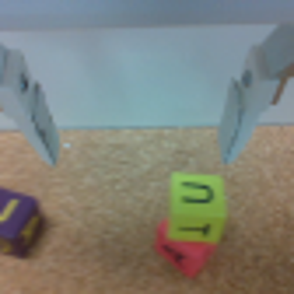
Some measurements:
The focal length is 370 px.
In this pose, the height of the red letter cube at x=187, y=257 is 4 cm.
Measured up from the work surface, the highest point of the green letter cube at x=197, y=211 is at 7 cm.
